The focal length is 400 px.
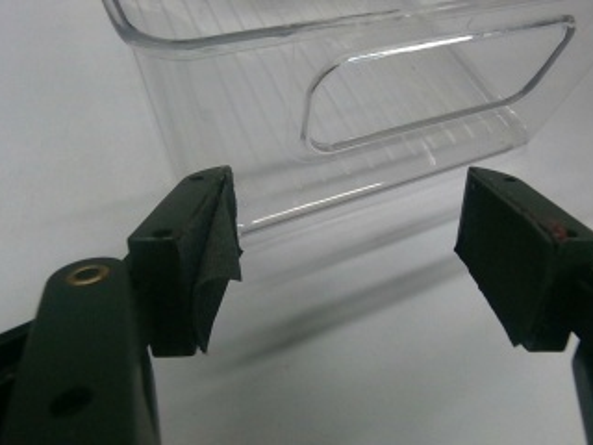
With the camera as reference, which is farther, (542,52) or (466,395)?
(542,52)

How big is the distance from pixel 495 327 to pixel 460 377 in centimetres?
2.3

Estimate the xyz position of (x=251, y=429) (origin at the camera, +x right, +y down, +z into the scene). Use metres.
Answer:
(-0.013, 0.059, 0.117)

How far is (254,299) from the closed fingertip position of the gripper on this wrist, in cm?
4.9

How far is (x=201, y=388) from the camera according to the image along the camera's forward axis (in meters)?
0.121

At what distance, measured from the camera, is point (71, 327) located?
2.50 inches

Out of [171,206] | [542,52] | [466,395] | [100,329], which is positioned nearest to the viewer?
[100,329]

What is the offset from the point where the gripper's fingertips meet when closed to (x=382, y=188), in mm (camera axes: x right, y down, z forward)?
(21, -9, 52)

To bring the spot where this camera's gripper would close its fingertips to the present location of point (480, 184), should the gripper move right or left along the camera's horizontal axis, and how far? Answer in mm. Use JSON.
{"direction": "right", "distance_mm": 31}

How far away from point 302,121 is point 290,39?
52mm

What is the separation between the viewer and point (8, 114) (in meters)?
0.164

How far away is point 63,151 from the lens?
157 mm

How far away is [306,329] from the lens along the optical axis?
13.1cm

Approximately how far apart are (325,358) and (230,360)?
1.15 inches

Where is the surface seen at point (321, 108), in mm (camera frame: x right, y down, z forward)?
(11, -50, 177)

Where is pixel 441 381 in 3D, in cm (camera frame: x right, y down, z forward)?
(4.7, 5.1, 12.6)

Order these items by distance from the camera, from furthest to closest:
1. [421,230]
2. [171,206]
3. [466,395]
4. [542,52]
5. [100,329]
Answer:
[542,52] → [421,230] → [466,395] → [171,206] → [100,329]

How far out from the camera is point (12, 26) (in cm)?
18.7

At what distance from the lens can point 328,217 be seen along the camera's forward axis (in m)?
0.151

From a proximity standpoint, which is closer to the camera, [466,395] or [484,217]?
[484,217]

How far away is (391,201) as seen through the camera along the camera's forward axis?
0.157 metres

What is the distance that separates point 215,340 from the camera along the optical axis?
0.128m

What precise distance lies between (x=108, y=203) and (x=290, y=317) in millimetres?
76

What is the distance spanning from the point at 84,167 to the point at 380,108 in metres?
0.123

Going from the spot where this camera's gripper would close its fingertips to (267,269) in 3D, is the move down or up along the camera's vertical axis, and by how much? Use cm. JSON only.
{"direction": "down", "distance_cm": 2.1}

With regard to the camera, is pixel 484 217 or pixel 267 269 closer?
pixel 484 217

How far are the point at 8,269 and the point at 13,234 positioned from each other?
0.49 inches
